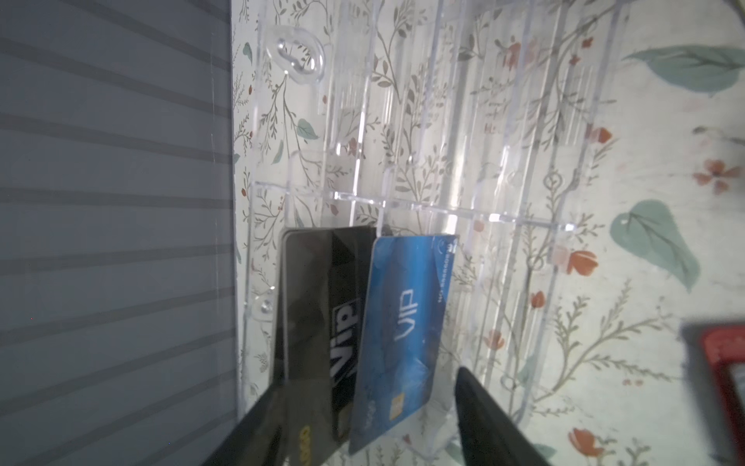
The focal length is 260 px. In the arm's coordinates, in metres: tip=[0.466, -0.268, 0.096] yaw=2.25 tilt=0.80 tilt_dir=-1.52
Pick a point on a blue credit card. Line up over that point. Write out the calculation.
Blue credit card: pixel (403, 322)
Going straight down, the gripper lands at: (397, 363)
Offset right in the picture: about 0.001 m
Offset up in the picture: about 0.015 m
Picture right, in the arm's axes = (cos(yaw), sin(yaw)) = (cos(2.25), sin(2.25)) = (-0.628, 0.778)
Picture up, in the arm's axes = (-sin(yaw), cos(yaw)) = (-0.778, -0.628)
Move = offset right * picture right + offset up * picture up = 0.001 * (-0.628, 0.778) + 0.015 * (-0.778, -0.628) = (-0.012, -0.009) m
Target = tip + move = (0.466, -0.268) + (-0.012, -0.009) = (0.454, -0.277) m
Length of the move = sqrt((-0.012)^2 + (-0.009)^2) = 0.015 m
Already lined up (within 0.02 m)? 0.015 < 0.02, so yes
